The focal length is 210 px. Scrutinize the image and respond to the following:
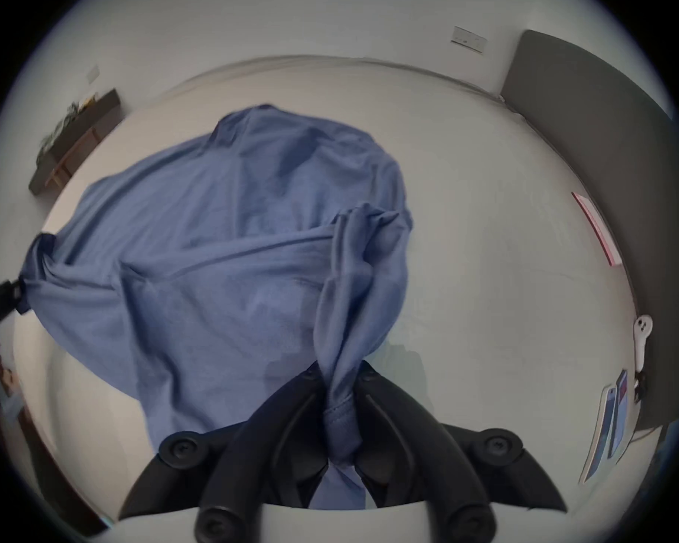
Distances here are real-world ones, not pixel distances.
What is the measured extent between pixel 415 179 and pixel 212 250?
0.22 m

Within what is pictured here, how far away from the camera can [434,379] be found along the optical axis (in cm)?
12.6

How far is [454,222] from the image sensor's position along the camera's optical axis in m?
0.19

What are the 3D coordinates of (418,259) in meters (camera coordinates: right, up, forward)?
(0.066, 0.010, 0.167)

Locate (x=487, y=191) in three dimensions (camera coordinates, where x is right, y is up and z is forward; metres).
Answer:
(0.191, 0.104, 0.217)

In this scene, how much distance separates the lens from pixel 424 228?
0.18 m

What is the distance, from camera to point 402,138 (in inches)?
9.97

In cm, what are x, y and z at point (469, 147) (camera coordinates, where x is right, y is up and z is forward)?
(21.3, 20.5, 26.7)

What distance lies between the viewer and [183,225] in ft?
0.60

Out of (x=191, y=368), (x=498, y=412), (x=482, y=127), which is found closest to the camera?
(x=498, y=412)

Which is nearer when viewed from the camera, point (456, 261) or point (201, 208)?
point (456, 261)

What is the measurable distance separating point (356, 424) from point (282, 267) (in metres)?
0.12

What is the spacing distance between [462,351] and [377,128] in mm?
299

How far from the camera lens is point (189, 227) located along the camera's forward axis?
0.596 feet

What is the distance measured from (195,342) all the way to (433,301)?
203mm

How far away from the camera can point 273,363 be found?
0.475ft

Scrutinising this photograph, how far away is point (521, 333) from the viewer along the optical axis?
13.9 centimetres

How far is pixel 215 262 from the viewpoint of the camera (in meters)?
0.16

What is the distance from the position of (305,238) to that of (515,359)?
20.8 centimetres

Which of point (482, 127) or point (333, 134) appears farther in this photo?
point (482, 127)

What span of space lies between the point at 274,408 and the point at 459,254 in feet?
0.60

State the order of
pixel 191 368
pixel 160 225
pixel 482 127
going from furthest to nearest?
pixel 482 127 → pixel 160 225 → pixel 191 368

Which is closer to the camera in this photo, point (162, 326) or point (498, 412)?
point (498, 412)
